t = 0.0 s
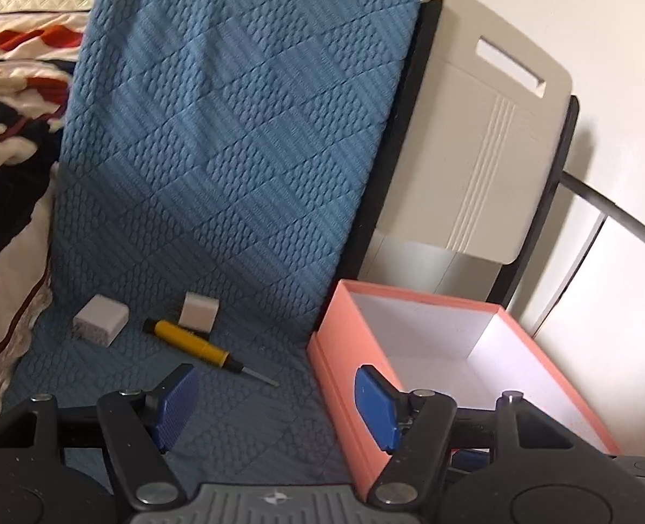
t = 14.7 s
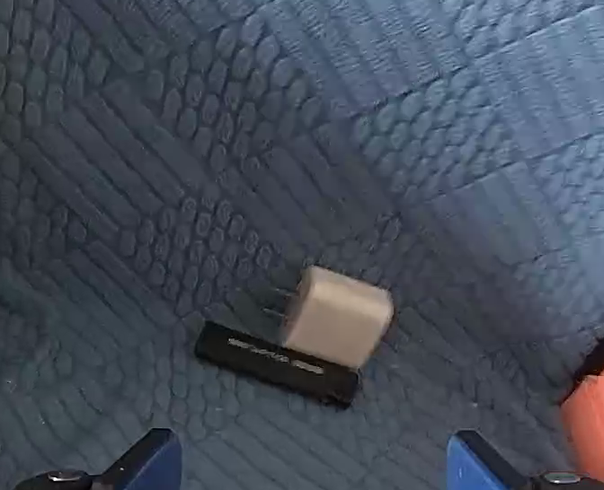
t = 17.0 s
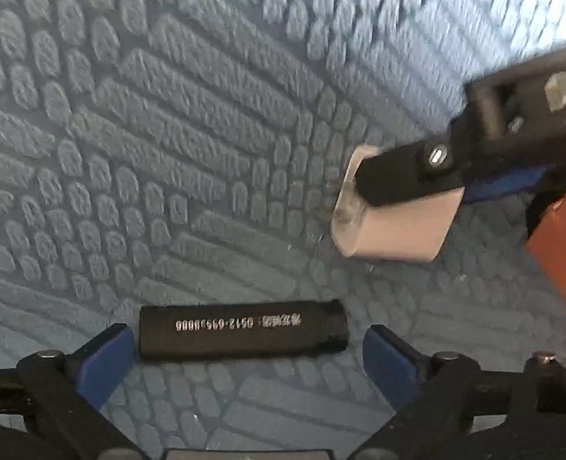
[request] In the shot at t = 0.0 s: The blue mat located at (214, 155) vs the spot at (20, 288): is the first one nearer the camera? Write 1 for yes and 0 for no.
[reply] 0
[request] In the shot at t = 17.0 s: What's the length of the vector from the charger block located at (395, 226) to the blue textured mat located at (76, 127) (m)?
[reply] Estimated: 0.106 m.
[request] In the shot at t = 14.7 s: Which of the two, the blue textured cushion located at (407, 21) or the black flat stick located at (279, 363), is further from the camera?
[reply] The black flat stick is further.
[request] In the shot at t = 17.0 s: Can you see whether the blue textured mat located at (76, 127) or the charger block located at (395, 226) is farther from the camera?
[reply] The charger block is more distant.
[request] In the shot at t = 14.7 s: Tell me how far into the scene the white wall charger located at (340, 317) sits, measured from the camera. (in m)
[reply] The white wall charger located at (340, 317) sits about 0.318 m away.
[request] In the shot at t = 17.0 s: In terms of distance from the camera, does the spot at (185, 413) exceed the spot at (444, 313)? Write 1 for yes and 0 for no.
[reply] 0
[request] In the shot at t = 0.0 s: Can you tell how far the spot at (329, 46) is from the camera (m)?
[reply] I'd say 0.396 m.
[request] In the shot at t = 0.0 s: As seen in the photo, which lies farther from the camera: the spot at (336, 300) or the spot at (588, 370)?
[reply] That would be the spot at (588, 370).
